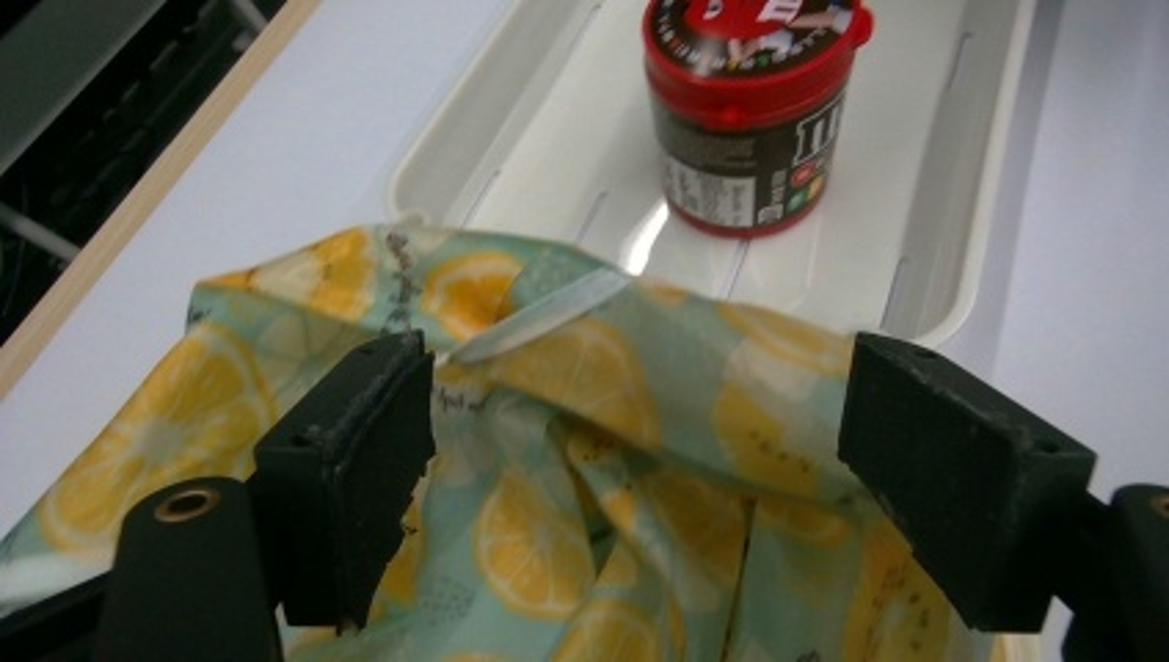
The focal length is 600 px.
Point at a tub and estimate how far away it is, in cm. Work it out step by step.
Position in the image: (751, 111)
Edges: (654, 118), (839, 118)
Size in the image = 839 - 654 = 185 px
Physical size ≈ 5.8 cm
Distance from the camera = focal length × physical size / size in the image = 600 × 5.8 / 185 = 18.8 cm
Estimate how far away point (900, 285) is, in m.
0.209
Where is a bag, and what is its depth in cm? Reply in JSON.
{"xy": [552, 456], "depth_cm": 17.1}
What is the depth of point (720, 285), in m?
0.226
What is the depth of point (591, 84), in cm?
29.4
